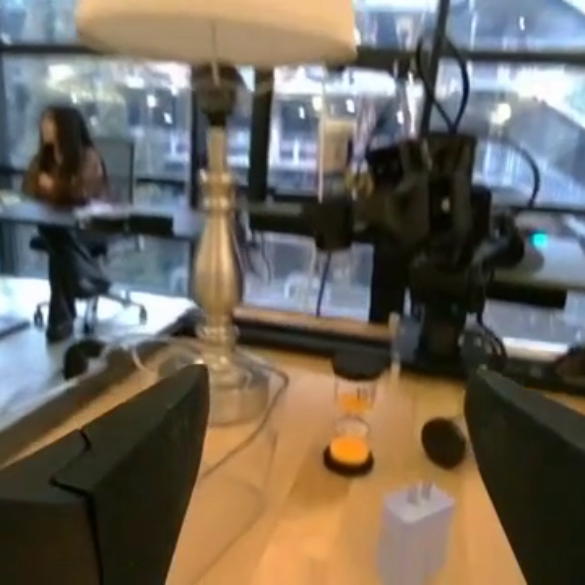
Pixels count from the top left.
Distance from the claw tips to the black round cap seen at (358, 366) is estimated at 34 cm.
